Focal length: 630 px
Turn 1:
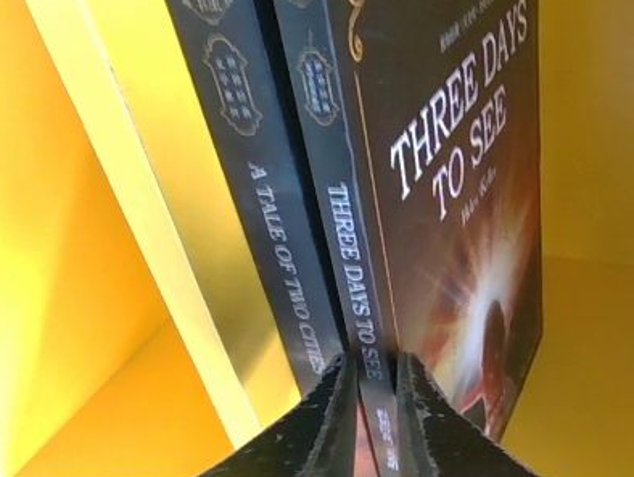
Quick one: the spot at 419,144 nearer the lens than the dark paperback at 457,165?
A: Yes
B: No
A
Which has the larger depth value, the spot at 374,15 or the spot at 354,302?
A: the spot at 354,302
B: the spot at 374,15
A
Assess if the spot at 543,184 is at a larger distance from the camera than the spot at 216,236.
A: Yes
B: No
A
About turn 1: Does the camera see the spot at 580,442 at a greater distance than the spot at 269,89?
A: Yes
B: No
A
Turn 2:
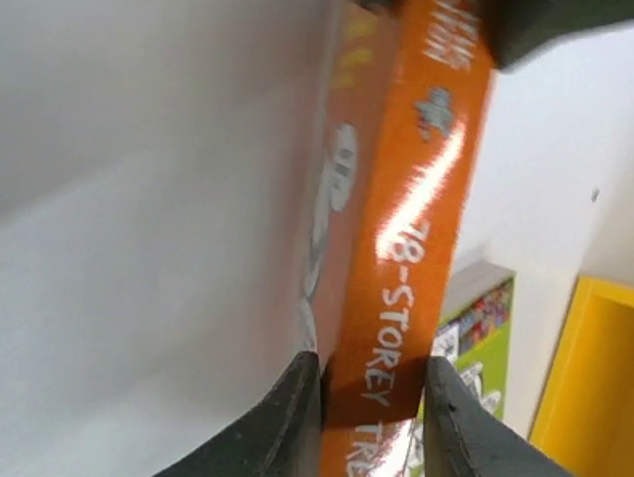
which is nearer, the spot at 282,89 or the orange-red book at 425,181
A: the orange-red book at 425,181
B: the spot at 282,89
A
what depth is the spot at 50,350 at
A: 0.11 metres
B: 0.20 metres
B
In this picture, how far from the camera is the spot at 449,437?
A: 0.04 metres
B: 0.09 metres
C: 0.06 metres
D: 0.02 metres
B
